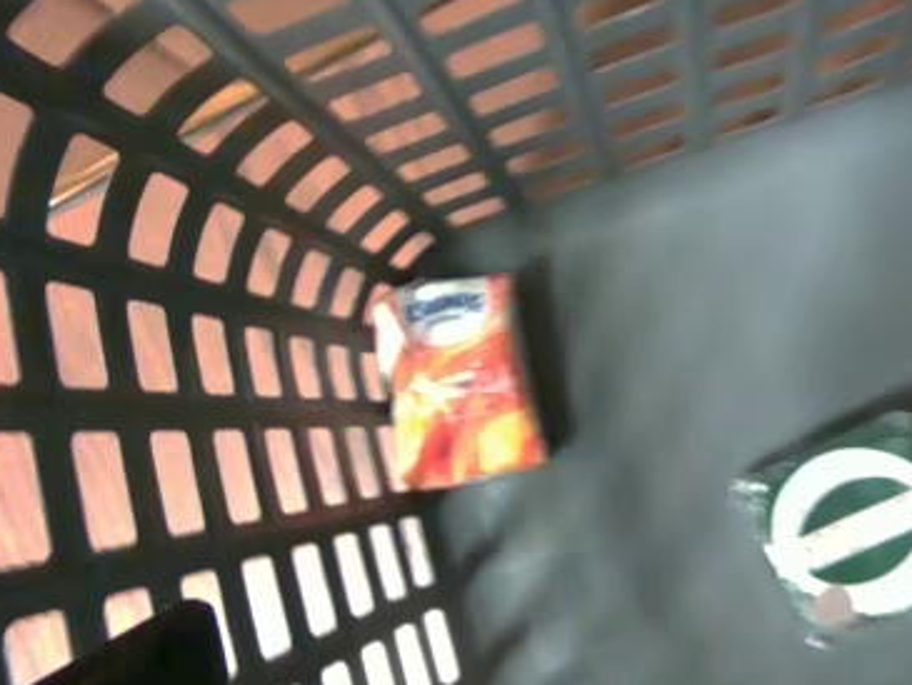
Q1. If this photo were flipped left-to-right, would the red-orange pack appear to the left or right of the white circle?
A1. right

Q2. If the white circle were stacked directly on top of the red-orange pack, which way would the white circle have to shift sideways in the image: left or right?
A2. left

